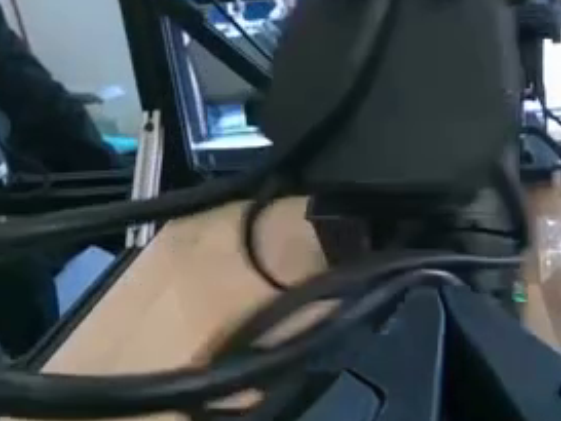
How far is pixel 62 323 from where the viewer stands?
1.817 feet

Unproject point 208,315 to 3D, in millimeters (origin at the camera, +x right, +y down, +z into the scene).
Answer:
(-53, 81, 530)

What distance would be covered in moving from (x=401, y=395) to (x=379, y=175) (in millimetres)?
95

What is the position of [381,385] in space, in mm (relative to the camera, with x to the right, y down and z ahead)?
(11, 18, 70)

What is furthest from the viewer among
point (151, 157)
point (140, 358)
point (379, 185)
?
point (151, 157)

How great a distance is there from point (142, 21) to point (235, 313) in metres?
0.338

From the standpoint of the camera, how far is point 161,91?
725 mm

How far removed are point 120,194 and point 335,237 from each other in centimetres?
33.0

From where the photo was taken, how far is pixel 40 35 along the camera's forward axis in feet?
10.943

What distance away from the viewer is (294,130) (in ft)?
0.538

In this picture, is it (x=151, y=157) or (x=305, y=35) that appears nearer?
(x=305, y=35)

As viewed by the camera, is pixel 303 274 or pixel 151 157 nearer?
pixel 303 274

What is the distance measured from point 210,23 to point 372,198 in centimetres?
57.8

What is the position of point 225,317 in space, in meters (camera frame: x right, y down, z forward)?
(-0.040, 0.082, 0.522)

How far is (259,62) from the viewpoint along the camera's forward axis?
0.723m

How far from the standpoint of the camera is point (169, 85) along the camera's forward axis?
0.721m

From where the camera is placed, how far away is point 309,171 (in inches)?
6.41

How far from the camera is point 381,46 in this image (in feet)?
0.542

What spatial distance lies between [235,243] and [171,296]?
105 millimetres

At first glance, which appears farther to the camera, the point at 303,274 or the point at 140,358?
the point at 303,274

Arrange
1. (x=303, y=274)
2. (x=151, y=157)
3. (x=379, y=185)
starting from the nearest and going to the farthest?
1. (x=379, y=185)
2. (x=303, y=274)
3. (x=151, y=157)

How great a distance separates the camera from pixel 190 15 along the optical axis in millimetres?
696

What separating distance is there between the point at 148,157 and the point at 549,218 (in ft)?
1.343
